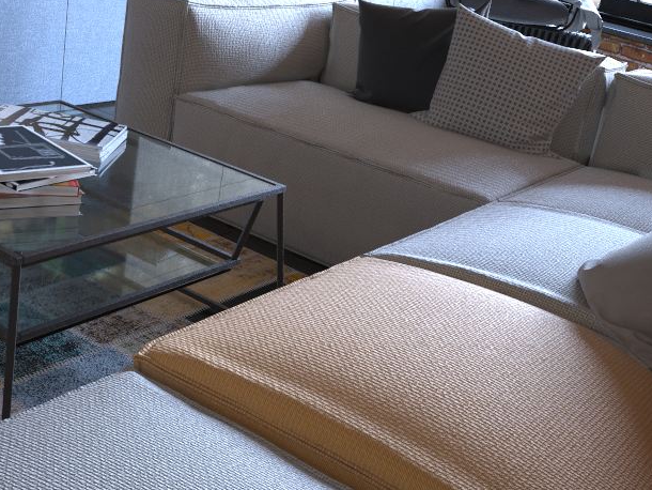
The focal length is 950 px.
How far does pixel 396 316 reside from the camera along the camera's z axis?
1.59m

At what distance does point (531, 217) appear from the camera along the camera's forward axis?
89.6 inches

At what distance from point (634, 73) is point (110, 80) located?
2.17m

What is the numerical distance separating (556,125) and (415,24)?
22.1 inches

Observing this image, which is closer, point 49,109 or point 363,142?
point 49,109

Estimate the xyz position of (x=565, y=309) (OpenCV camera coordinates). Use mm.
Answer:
(437, 119, 1769)

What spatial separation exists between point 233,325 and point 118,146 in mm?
843

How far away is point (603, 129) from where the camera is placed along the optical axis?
305 centimetres

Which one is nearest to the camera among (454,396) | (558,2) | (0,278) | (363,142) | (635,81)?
(454,396)

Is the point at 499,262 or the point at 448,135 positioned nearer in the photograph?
the point at 499,262

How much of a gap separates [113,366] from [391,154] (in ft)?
3.48

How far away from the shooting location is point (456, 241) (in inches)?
80.8

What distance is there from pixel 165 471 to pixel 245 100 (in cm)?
203

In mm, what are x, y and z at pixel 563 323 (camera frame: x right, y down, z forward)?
(418, 139, 1706)

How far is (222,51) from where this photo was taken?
3057 mm

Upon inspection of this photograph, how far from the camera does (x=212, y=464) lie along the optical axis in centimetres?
116

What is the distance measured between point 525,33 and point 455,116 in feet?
10.1

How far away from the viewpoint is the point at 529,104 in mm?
2927

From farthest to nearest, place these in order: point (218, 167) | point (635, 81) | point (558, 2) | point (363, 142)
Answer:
point (558, 2) > point (635, 81) > point (363, 142) > point (218, 167)

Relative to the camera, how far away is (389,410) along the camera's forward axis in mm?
1320

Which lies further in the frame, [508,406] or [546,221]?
[546,221]

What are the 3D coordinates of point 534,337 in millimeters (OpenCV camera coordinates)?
(345, 154, 1600)

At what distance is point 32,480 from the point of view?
105cm
